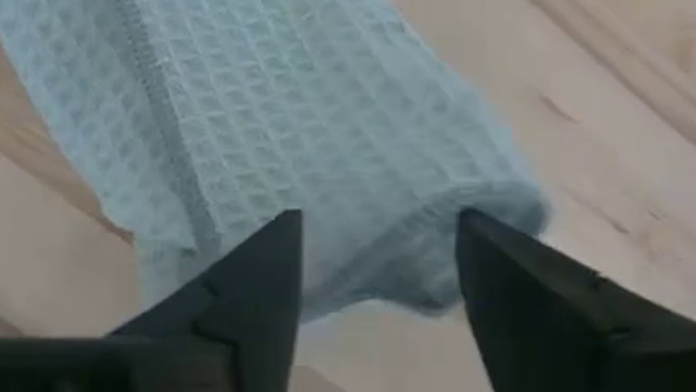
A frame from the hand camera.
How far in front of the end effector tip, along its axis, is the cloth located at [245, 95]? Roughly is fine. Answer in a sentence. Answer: To be level with the cloth, the gripper must still advance 6 centimetres.
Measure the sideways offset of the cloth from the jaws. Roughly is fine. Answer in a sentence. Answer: The lateral move that lines the hand up with the cloth is 3 centimetres to the left.
